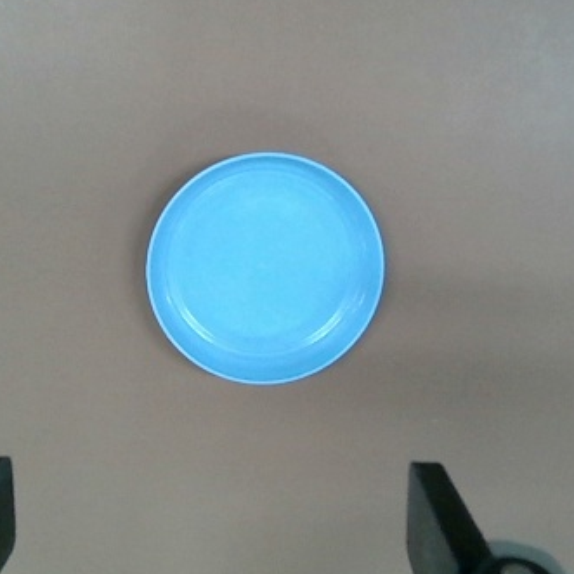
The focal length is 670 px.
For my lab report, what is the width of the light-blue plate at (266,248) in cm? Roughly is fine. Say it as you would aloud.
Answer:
Twenty centimetres
